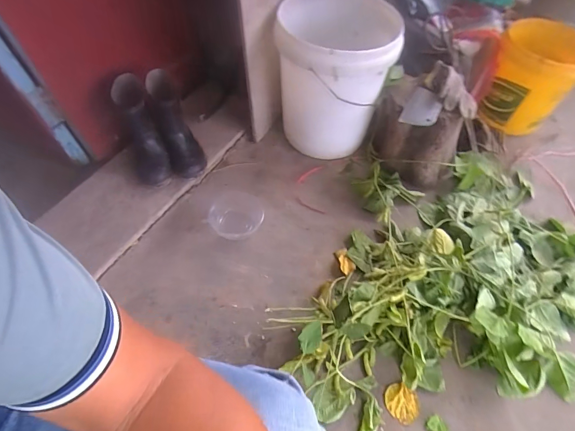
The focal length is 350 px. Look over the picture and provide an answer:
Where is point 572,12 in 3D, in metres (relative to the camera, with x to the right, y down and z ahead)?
(0.916, -0.652, 1.087)

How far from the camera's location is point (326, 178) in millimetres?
1054

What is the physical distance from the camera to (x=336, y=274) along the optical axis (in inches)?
33.57

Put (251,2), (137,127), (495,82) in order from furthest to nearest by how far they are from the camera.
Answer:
(495,82), (137,127), (251,2)

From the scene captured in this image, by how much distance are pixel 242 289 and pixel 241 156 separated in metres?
0.43

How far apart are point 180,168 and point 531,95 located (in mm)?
1050

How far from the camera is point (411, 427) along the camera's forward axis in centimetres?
68.1

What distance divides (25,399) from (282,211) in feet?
2.58

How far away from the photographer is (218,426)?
0.21 m

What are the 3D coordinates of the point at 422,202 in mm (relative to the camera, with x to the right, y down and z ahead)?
(387, -37, 985)

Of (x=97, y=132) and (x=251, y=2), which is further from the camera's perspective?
(x=97, y=132)

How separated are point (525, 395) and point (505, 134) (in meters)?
0.83

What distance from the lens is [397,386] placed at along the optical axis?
71.7 centimetres

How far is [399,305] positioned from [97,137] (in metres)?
0.90

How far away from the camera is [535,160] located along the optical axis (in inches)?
42.91

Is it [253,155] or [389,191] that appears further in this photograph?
[253,155]

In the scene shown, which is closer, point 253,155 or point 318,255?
point 318,255

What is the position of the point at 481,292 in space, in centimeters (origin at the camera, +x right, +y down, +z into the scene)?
(42.2, 16.8, 73.8)

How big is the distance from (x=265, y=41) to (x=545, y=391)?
3.175 feet

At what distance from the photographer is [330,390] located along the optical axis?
28.00 inches

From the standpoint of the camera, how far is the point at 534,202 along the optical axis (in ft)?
3.28

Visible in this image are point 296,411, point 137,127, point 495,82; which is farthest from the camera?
point 495,82

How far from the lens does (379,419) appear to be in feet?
2.23
